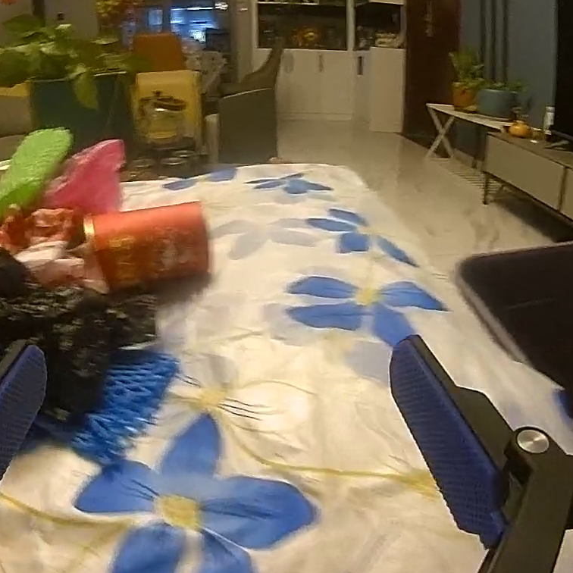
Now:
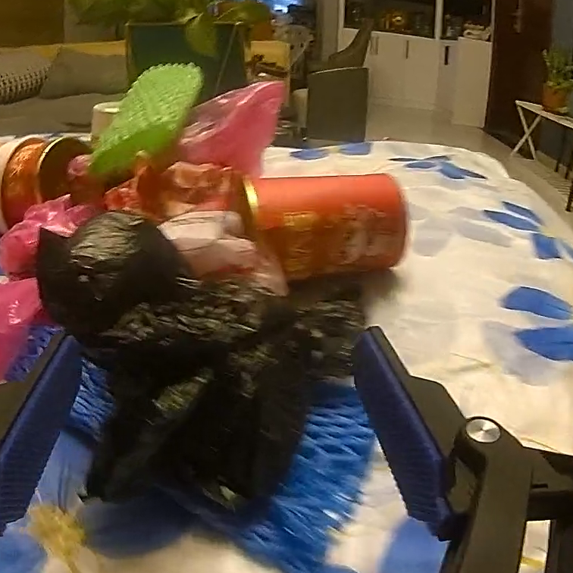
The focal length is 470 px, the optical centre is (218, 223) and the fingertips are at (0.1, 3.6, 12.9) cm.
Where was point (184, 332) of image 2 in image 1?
[24, 312]
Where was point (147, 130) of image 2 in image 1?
[18, 188]
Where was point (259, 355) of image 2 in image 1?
[74, 325]
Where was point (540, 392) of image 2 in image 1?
[296, 351]
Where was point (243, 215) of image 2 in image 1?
[84, 242]
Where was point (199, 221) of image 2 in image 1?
[45, 248]
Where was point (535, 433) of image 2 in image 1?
[284, 377]
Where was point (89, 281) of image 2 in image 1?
out of view
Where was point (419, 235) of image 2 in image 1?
[236, 244]
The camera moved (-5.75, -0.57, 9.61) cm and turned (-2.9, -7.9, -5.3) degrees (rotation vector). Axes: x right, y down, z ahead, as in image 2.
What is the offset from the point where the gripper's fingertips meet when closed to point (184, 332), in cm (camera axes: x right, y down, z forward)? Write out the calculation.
Same point in image 1: (24, 312)
Lens distortion: too large to triangulate
Depth ≈ 12.8 cm
Right of the camera = (x − centre x) × depth ÷ focal length = (184 − 218) × 12.8 ÷ 470 = -0.9 cm
Down from the camera = (y − centre y) × depth ÷ focal length = (332 − 223) × 12.8 ÷ 470 = 3.0 cm
Offset = (right, down, depth) − fingertips = (-0.9, 3.0, 12.8) − (0.1, 3.6, 12.9) = (-1.0, -0.6, -0.1) cm
Would the fingertips close on that exact spot? yes
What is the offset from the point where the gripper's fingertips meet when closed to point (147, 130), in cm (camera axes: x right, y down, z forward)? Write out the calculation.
Same point in image 1: (18, 188)
Lens distortion: too large to triangulate
Depth ≈ 22.9 cm
Right of the camera ≈ -3.6 cm
Down from the camera ≈ -4.6 cm
Offset = (right, down, depth) − fingertips = (-3.6, -4.6, 22.9) − (0.1, 3.6, 12.9) = (-3.7, -8.2, 10.0) cm
Would the fingertips close on that exact spot? no
